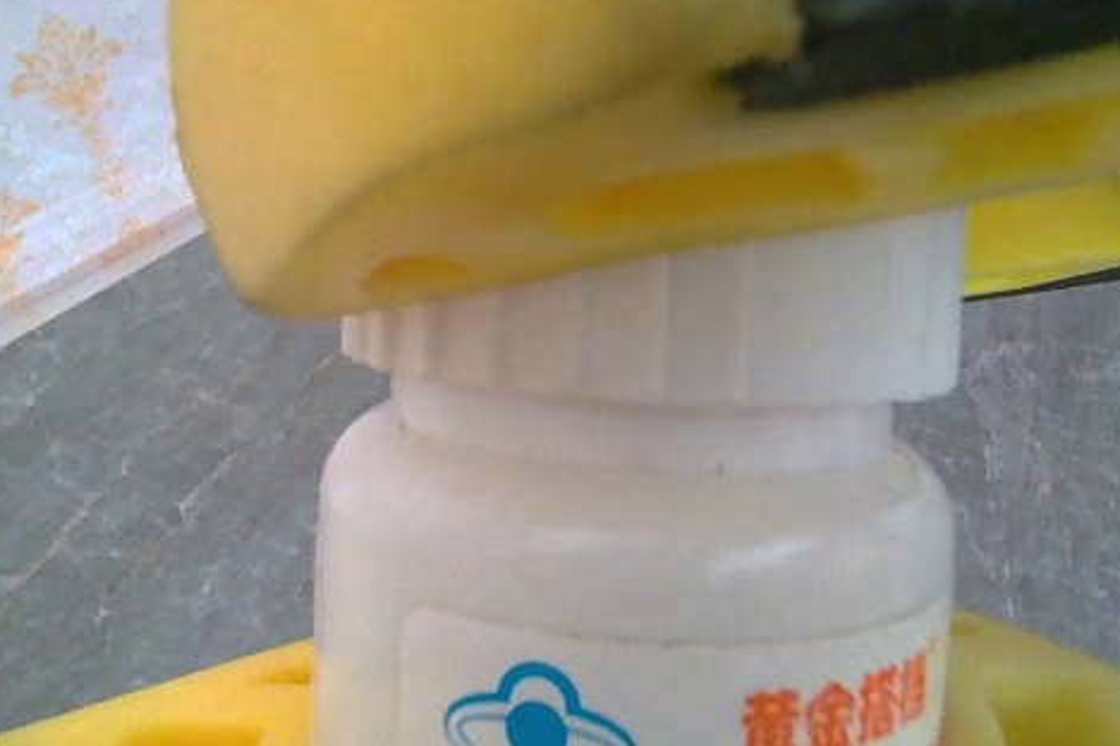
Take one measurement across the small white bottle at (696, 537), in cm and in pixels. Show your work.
Real size ≈ 4.3 cm
Opposite edges: (317, 537), (953, 537)
Size in pixels = 953 − 317 = 636 px
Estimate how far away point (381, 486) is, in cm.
6.1
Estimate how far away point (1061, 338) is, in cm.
48.5
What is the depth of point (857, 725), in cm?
5.7
